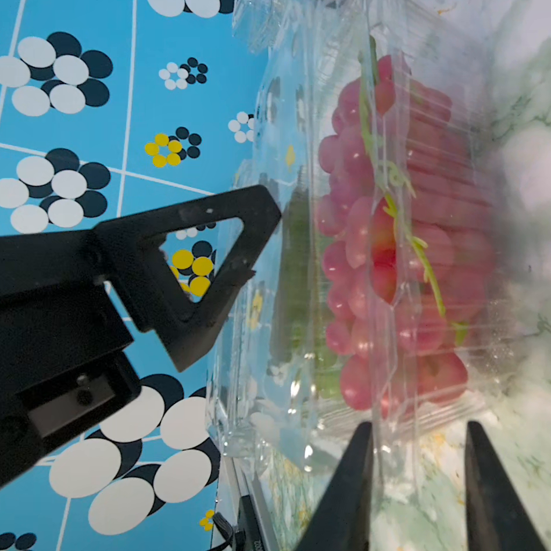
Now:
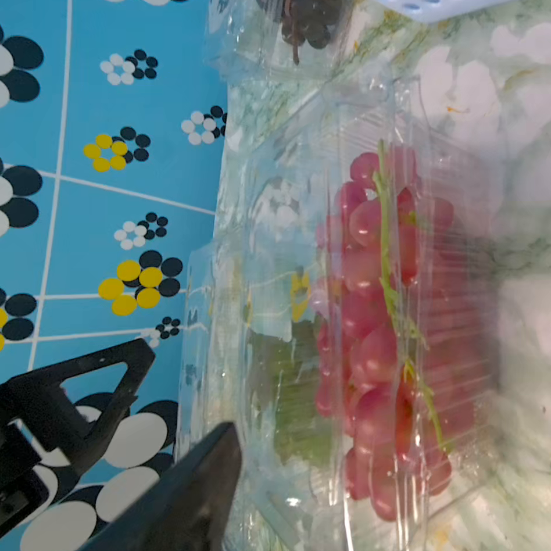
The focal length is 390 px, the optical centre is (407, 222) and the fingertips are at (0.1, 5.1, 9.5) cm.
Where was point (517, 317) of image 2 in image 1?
[502, 184]
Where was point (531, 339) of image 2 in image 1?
[515, 201]
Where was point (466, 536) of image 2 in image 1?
[462, 431]
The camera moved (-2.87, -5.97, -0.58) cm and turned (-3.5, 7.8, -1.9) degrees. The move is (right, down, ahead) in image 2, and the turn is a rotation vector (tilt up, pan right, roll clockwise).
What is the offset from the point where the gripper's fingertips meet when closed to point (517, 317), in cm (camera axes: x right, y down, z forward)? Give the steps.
Same point in image 1: (502, 184)
Lens distortion: small
With the camera's turn undone = (502, 184) rotated by (3.5, -7.8, 1.9) degrees = (449, 163)
Parallax in y = 163 − 317 = -154 px
Pixels from centre = 163 − 222 = -59 px
Depth = (focal length × move down − pixels from centre × move ahead) ÷ parallax = (390 × (-5.97) − (-59) × (-0.58)) ÷ (-154) = (-2328.3 − 34.22) ÷ (-154) = -2362.52 ÷ (-154) = 15.3 cm
Right of the camera ≈ 4.3 cm
Down from the camera ≈ 3.5 cm
From the fingertips = (right, down, depth) − fingertips = (4.3, 3.5, 15.3) − (0.1, 5.1, 9.5) = (4.2, -1.6, 5.8) cm
Between the fingers? no
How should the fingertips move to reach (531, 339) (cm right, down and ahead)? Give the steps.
Same point in image 1: (515, 201)
Lens distortion: small
With the camera's turn undone = (515, 201) rotated by (3.5, -7.8, 1.9) degrees = (461, 181)
Parallax in y = 181 − 339 = -158 px
Pixels from centre = 181 − 222 = -41 px
Depth = (focal length × move down − pixels from centre × move ahead) ÷ parallax = (390 × (-5.97) − (-41) × (-0.58)) ÷ (-158) = (-2328.3 − 23.78) ÷ (-158) = -2352.08 ÷ (-158) = 14.9 cm
Right of the camera ≈ 4.7 cm
Down from the camera ≈ 4.2 cm
From the fingertips = (right, down, depth) − fingertips = (4.7, 4.2, 14.9) − (0.1, 5.1, 9.5) = (4.6, -0.9, 5.4) cm
Between the fingers? no
